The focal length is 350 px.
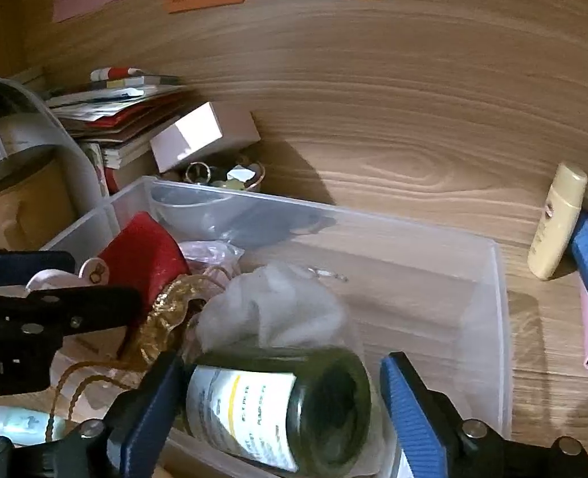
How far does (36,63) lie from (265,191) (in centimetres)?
37.6

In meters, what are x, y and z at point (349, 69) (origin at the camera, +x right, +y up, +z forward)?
(0.047, 0.144, 0.273)

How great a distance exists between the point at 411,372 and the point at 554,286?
251 mm

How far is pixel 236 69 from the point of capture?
0.300m

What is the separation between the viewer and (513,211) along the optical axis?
0.285m

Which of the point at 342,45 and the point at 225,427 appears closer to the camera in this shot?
the point at 225,427

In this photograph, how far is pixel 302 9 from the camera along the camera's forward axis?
254mm

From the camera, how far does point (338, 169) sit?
12.81 inches

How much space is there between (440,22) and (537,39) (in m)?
0.084

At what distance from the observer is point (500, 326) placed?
5.03 inches

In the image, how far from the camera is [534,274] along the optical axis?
262 millimetres

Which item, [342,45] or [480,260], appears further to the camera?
[342,45]

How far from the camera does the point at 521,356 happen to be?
0.636ft

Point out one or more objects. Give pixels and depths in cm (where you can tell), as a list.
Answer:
- clear plastic bin [502, 326]
- dark green bottle [280, 408]: 8.4 cm

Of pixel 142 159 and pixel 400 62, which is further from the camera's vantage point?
pixel 142 159

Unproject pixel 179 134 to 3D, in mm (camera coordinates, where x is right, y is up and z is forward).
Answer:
(-94, 88, 273)

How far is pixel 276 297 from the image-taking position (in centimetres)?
14.2

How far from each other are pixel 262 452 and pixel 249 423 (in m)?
0.010
